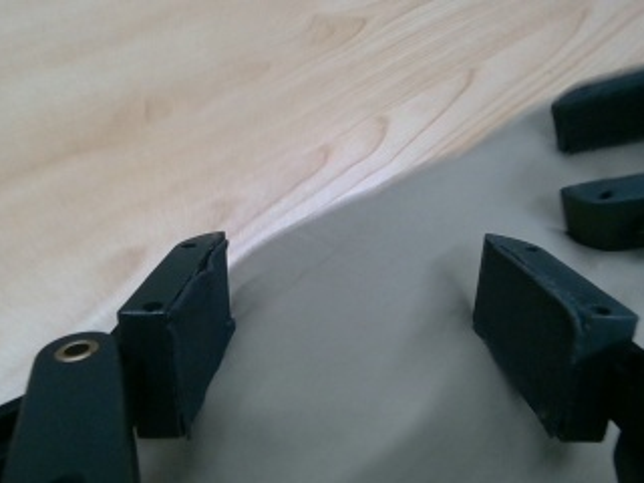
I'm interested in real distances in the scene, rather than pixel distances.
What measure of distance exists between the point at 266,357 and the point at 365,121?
127 millimetres

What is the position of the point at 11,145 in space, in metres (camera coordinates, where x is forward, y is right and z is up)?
(0.167, -0.122, 0.038)

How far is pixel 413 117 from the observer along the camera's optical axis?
7.95 inches

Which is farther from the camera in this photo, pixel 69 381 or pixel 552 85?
pixel 552 85

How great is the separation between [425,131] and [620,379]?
5.84 inches

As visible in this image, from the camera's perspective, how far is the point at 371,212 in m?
0.166

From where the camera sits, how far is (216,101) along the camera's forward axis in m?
0.193

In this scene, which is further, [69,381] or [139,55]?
[139,55]

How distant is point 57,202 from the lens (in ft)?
0.512

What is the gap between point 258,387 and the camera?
0.097m

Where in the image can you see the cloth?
(367, 403)

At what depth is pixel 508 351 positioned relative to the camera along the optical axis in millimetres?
88

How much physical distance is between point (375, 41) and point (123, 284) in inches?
6.93

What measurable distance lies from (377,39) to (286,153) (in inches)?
3.84

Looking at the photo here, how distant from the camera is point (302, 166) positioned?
0.179 meters

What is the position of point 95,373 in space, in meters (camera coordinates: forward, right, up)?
(0.060, -0.032, -0.019)

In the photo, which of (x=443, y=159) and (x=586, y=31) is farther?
(x=586, y=31)

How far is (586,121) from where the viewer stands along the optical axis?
146mm
